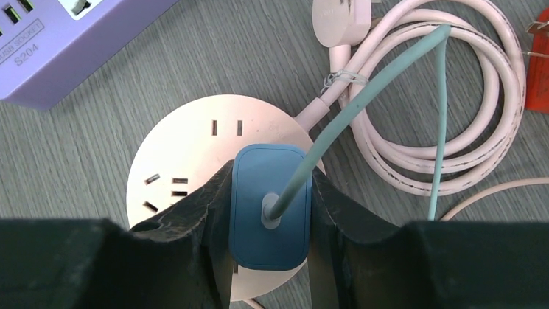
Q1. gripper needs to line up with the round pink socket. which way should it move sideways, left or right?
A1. left

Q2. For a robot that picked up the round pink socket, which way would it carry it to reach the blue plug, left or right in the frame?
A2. right

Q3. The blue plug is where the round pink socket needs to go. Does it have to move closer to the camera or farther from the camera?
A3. closer

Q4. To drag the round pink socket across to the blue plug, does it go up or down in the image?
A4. down

